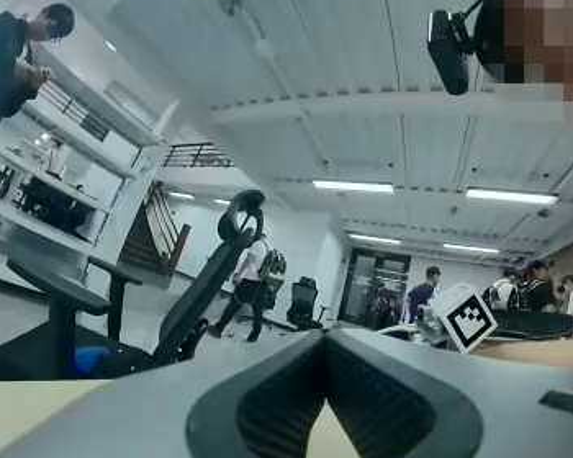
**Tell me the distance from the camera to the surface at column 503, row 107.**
1.56 meters

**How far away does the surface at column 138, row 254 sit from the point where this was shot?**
5.05 meters

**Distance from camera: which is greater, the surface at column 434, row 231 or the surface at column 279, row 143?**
the surface at column 434, row 231

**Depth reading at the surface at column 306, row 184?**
4.59 meters

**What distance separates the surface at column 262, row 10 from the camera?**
1.67 meters

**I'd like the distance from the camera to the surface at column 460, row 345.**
0.24 meters

